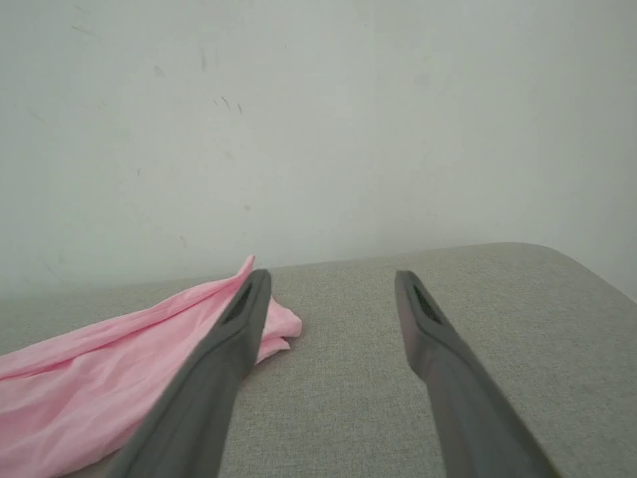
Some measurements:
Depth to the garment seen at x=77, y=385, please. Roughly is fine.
0.26 m
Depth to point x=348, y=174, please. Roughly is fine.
0.50 m
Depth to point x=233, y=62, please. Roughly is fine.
0.43 m
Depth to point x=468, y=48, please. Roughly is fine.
0.41 m
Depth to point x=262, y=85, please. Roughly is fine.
0.44 m
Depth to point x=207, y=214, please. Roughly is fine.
0.54 m
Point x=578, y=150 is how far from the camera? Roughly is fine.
0.48 m
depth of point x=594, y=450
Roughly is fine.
0.19 m
